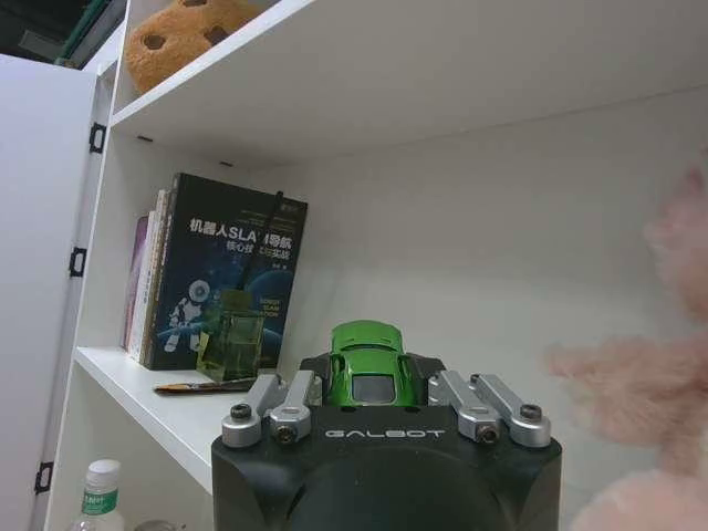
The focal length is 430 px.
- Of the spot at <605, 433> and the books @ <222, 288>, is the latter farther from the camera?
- Yes
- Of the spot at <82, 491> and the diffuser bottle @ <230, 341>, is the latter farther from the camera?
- No
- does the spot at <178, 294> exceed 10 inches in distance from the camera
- Yes
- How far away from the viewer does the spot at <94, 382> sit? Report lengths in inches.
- I'd say 25.7 inches.
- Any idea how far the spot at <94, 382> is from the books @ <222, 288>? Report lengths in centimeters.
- They're about 26.1 centimeters apart.
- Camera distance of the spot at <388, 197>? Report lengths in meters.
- Roughly 0.542 meters from the viewpoint.
